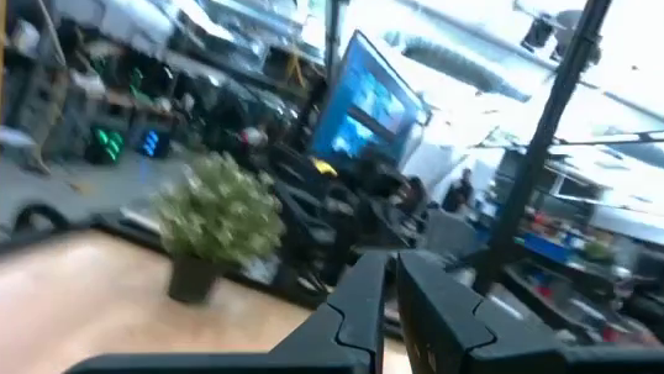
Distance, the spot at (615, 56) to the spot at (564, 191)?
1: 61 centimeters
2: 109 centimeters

2: 109 centimeters

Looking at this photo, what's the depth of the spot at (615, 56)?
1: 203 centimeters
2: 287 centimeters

2: 287 centimeters

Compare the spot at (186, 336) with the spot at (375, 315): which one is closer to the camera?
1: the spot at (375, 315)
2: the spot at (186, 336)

1: the spot at (375, 315)

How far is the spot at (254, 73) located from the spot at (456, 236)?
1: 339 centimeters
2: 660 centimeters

1: 339 centimeters

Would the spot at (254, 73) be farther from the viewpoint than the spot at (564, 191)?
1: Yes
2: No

1: Yes

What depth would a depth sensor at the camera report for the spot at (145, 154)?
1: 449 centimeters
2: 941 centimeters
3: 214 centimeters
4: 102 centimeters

1: 449 centimeters

